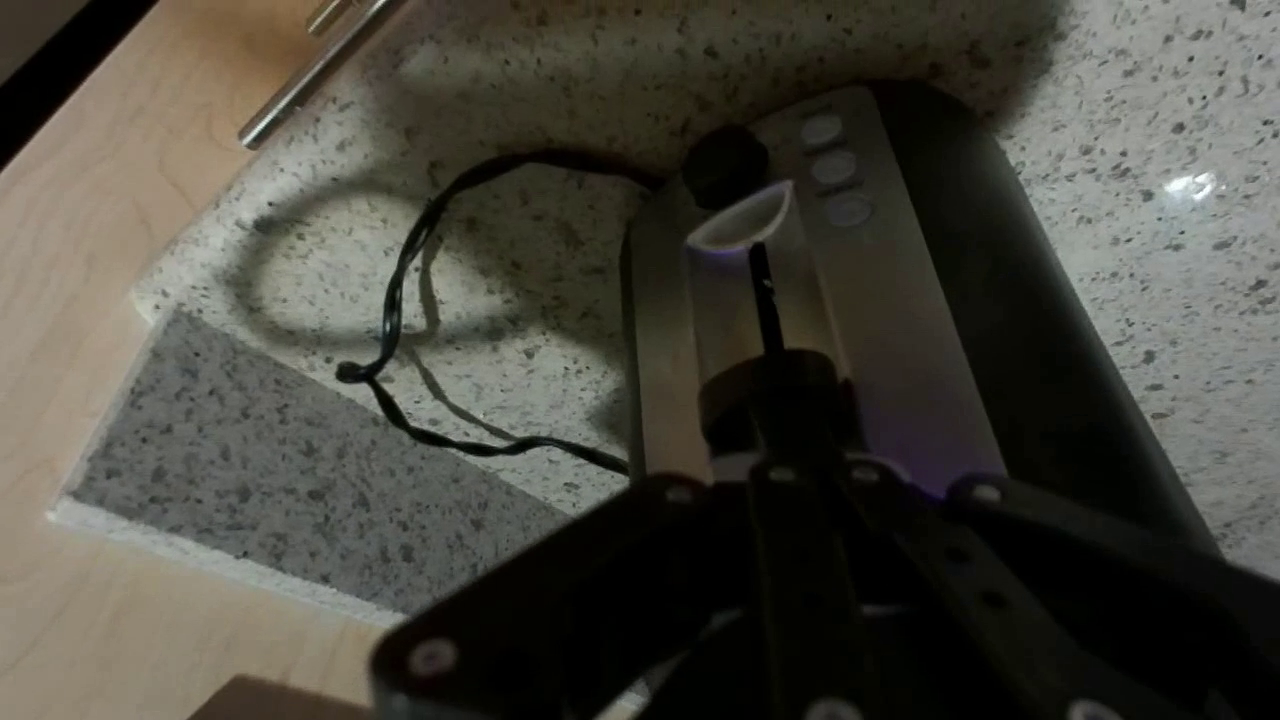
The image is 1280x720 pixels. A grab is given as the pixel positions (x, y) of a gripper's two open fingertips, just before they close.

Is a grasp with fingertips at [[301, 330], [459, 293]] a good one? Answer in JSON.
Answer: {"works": true}

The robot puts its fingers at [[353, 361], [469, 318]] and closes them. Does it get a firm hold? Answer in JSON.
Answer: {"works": false, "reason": "slips"}

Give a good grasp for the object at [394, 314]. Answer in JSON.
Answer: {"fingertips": [[439, 147], [483, 208]]}

